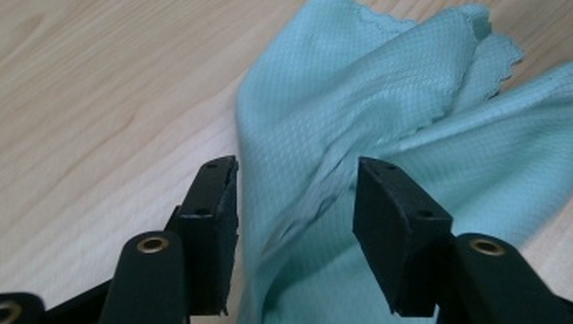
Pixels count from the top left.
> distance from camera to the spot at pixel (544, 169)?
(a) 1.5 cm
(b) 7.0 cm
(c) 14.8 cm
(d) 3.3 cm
c
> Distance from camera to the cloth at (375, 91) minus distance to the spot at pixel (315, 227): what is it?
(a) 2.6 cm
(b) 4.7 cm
a
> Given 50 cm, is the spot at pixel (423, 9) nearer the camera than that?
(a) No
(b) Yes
b
